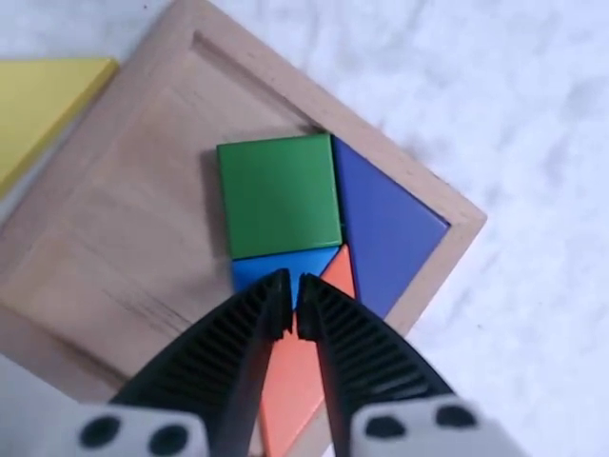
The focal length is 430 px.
The distance from the dark blue triangle at (382, 223) to the spot at pixel (528, 434) is ninety-six millimetres.
The dark blue triangle at (382, 223) lies at roughly one hundred thirty-seven millimetres from the camera.
The spot at pixel (18, 90) lies at roughly one hundred twenty-six millimetres from the camera.
The distance of the spot at pixel (404, 365) from the square wooden tray at (123, 276) is about ninety-two millimetres.
distance from the green square at (278, 194) to the spot at pixel (103, 188) is roughly fifty-four millimetres
